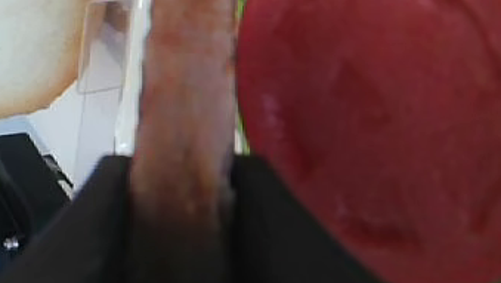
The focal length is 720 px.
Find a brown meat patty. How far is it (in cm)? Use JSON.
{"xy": [186, 62], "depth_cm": 10.0}
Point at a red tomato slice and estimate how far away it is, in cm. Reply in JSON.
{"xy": [408, 107], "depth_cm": 14.6}
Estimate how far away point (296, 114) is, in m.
0.17
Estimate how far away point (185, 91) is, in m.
0.10
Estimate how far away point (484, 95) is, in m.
0.13
